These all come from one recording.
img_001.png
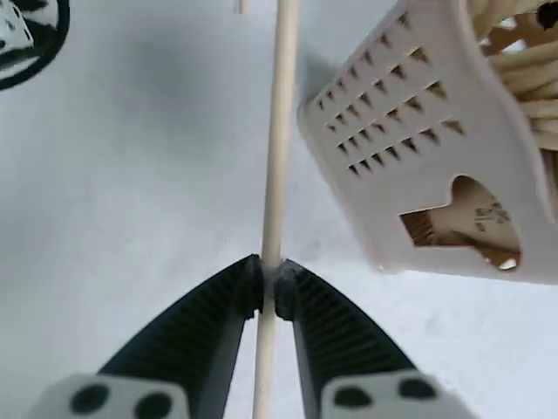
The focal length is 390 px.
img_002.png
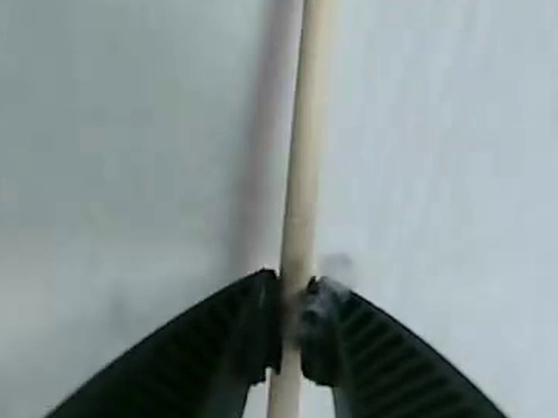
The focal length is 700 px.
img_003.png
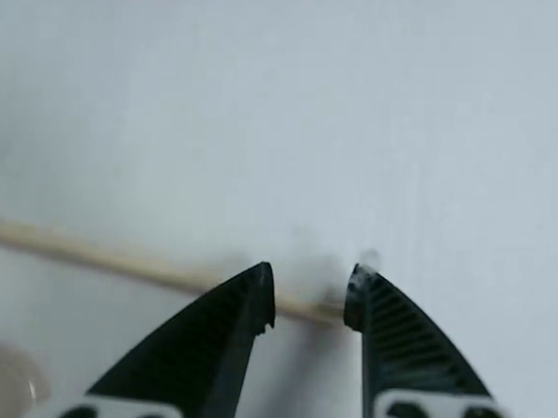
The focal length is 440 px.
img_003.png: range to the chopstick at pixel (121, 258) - 15.4 centimeters
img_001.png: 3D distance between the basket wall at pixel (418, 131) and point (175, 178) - 15.6 centimeters
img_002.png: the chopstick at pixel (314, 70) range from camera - 14.1 centimeters
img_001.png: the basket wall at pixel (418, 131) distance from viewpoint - 18.1 centimeters
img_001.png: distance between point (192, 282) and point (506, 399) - 25.6 centimeters
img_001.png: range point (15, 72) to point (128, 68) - 6.5 centimeters
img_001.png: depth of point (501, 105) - 13.9 centimeters
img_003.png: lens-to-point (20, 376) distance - 13.9 centimeters
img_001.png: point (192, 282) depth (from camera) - 25.7 centimeters
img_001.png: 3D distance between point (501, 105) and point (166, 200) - 19.7 centimeters
